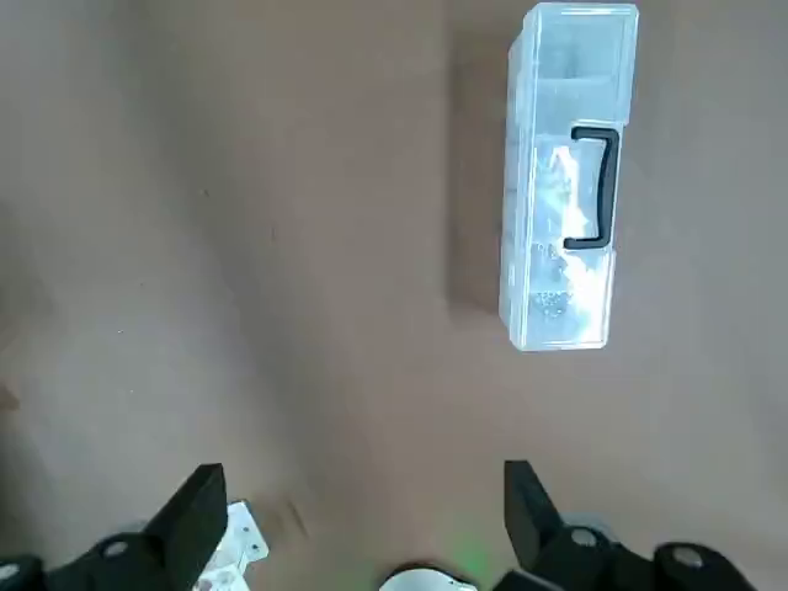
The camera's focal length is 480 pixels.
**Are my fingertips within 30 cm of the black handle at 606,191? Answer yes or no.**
No

